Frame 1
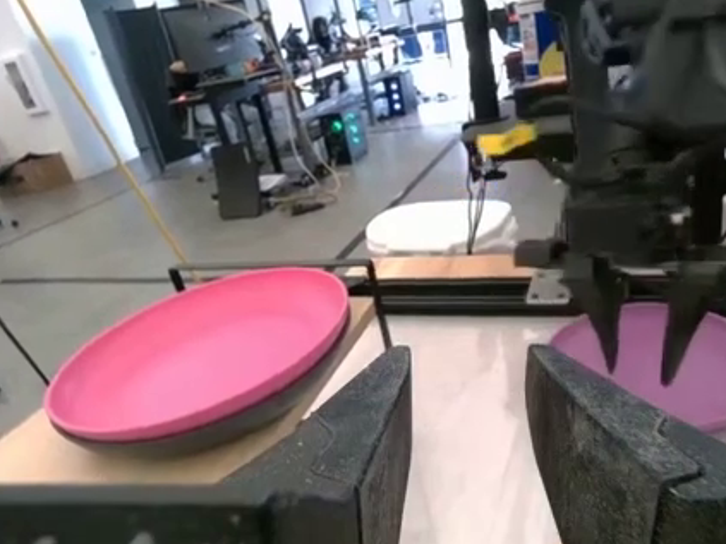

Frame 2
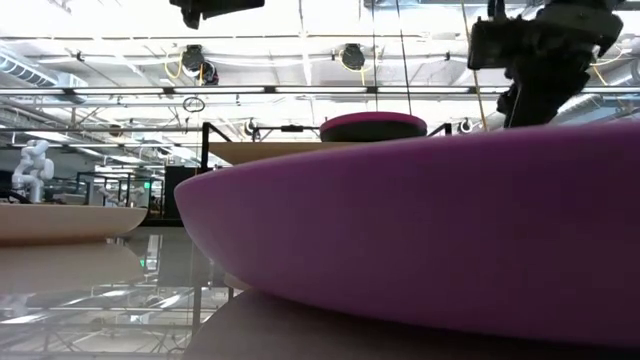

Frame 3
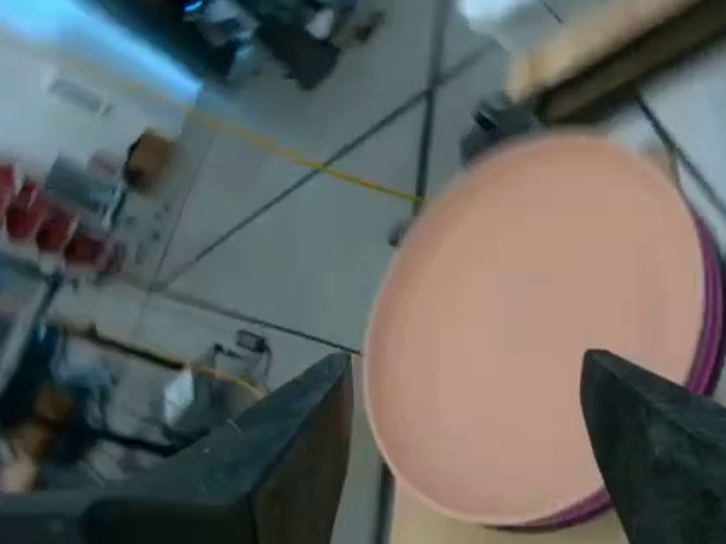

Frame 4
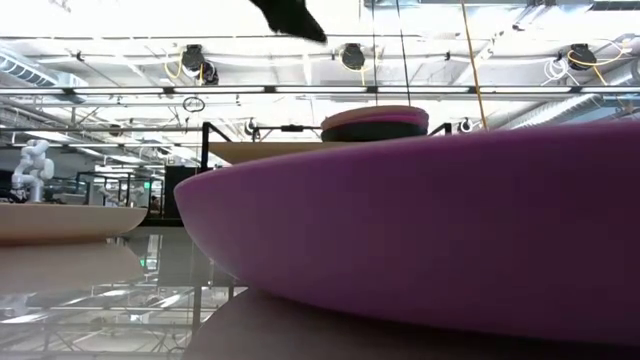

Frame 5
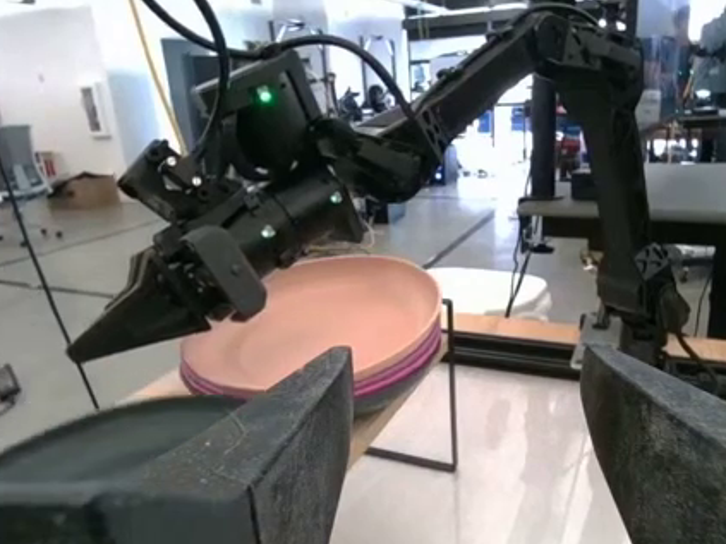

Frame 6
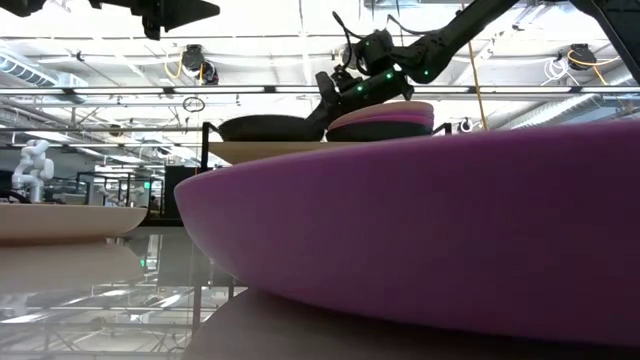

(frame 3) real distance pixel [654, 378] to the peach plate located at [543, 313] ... 18.3 centimeters.
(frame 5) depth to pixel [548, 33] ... 44.9 centimeters.
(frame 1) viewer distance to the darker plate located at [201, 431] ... 29.2 centimeters.
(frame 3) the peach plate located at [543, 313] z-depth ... 26.1 centimeters.
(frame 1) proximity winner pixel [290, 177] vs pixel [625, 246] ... Pixel [625, 246].
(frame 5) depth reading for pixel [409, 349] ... 35.1 centimeters.
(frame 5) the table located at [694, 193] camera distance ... 91.1 centimeters.
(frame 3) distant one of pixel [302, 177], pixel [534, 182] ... Pixel [302, 177].
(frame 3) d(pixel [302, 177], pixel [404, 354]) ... 267.1 centimeters.
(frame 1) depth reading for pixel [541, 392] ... 9.1 centimeters.
